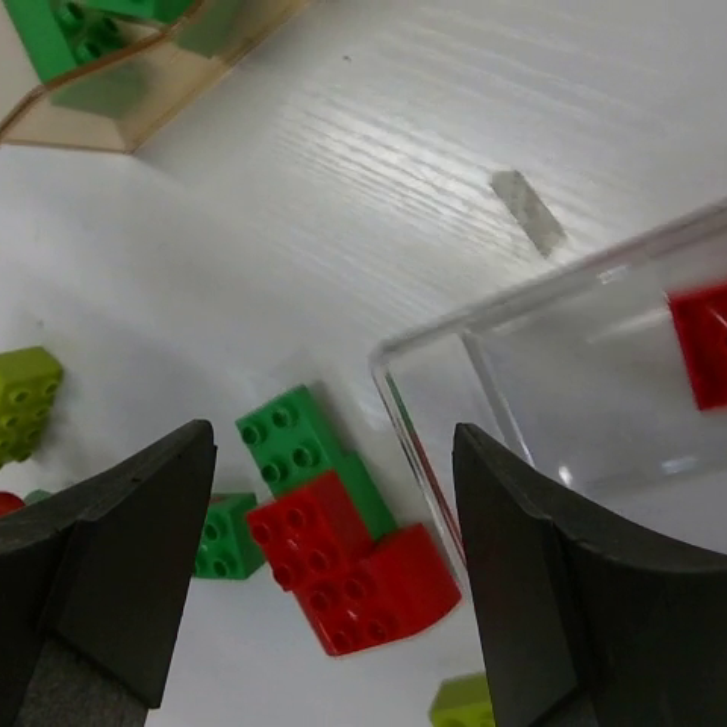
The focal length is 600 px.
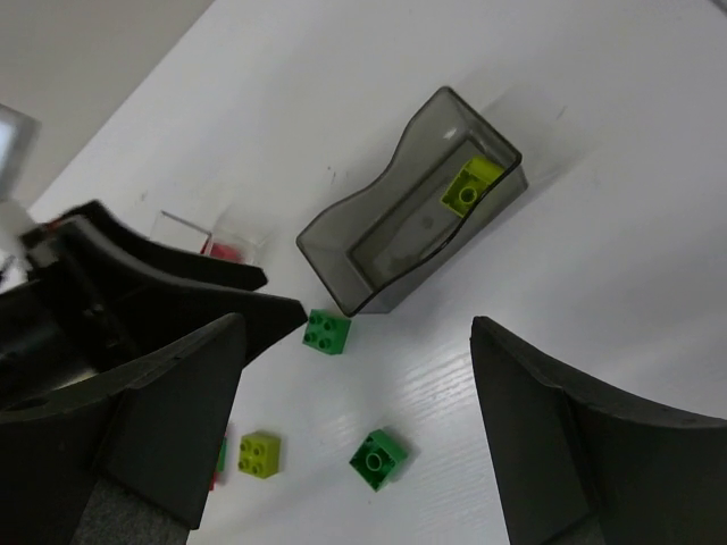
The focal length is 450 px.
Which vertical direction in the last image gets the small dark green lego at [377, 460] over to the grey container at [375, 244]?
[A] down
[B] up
B
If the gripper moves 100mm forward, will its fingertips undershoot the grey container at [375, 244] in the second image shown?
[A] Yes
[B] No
A
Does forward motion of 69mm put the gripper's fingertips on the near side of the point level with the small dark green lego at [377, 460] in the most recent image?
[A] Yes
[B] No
B
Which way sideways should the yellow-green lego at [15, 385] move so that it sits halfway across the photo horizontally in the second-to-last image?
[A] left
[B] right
B
